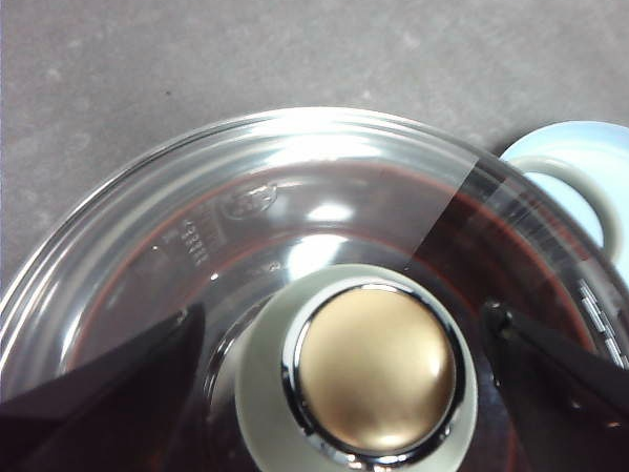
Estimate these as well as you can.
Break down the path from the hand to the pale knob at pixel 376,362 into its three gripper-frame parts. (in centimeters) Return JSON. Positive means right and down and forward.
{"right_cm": 0.8, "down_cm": 0.5, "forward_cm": -1.4}

